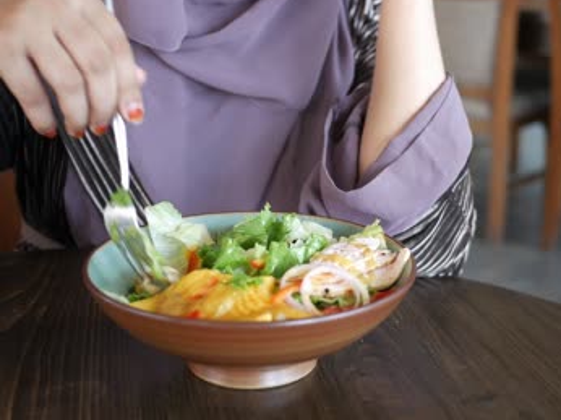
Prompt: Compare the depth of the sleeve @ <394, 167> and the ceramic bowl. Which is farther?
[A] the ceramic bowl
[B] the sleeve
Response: B

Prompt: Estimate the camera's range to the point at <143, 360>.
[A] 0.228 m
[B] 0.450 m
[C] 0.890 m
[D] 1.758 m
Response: C

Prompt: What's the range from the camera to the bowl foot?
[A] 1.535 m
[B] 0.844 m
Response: B

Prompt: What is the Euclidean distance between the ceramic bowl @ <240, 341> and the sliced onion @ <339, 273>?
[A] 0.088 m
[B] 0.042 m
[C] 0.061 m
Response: A

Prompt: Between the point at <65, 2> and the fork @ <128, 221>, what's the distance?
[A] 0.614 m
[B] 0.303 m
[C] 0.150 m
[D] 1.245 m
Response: C

